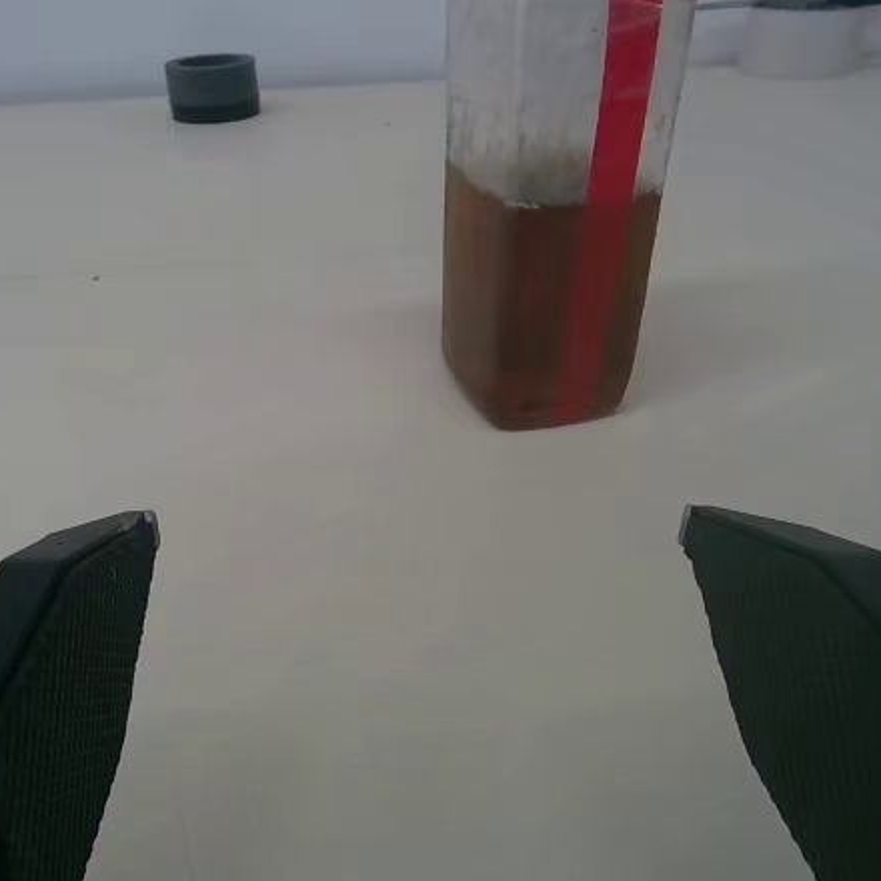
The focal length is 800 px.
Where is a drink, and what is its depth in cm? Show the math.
Pixel: (511, 255)
Opposite edges: (522, 429), (551, 207)
Size in pixels = √((551 − 522)² + (429 − 207)²) = 224 px
True size ≈ 5.9 cm
Depth = focal length × true size ÷ size in pixels = 800 × 5.9 ÷ 224 = 21.1 cm
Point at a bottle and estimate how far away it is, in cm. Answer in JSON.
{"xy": [565, 73], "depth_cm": 17.3}
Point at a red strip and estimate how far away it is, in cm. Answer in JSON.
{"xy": [587, 313], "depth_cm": 20.2}
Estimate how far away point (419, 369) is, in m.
0.249
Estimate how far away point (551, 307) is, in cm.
20.1
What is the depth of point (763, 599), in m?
0.084
